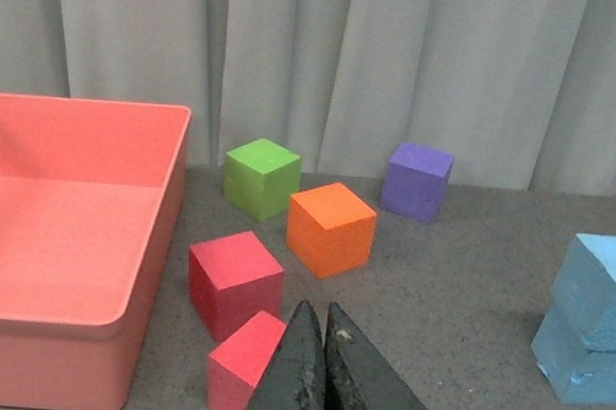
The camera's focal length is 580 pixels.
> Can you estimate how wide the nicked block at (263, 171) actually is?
8.1 cm
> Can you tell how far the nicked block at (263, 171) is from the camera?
59.9 cm
